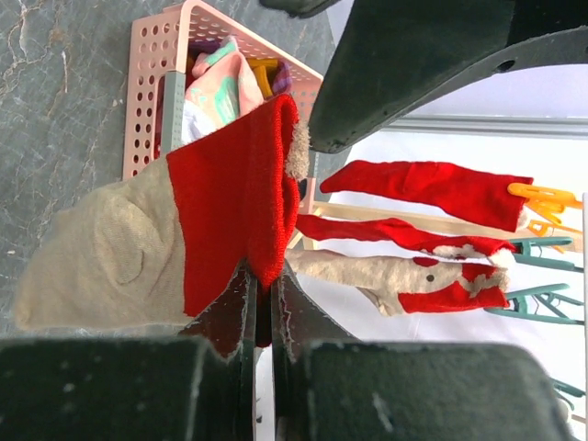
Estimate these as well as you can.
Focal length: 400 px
Q: How far forward along the tool axis does the basket @ [189, 22] sit relative to the gripper's fingertips? Measure in inches. No need to be exact.
A: 10 inches
Q: Lateral shift needed to align the end effector with the basket @ [189, 22]? Measure in inches. No need to be exact.
A: 3 inches left
